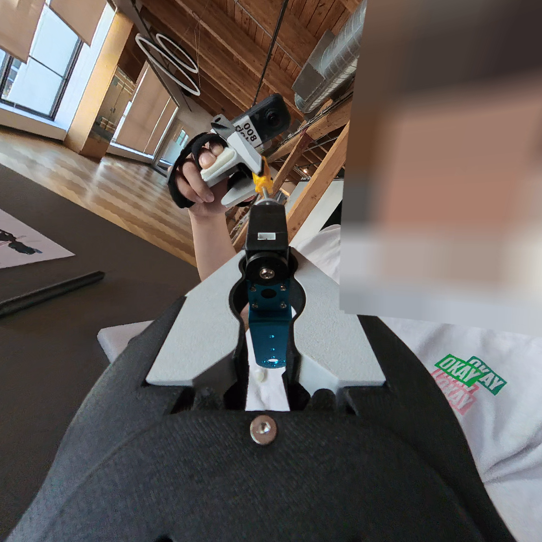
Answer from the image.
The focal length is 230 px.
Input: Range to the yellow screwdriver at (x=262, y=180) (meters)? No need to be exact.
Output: 0.21 meters.
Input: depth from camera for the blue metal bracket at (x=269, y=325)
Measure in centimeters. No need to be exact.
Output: 12 centimeters.
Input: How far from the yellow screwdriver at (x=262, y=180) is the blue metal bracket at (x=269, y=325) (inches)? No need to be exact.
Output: 6 inches.
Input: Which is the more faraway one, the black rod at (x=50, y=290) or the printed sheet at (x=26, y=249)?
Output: The printed sheet.
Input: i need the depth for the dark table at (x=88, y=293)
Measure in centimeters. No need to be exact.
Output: 34 centimeters.
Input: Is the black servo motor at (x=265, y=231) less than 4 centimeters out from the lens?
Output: Nope.
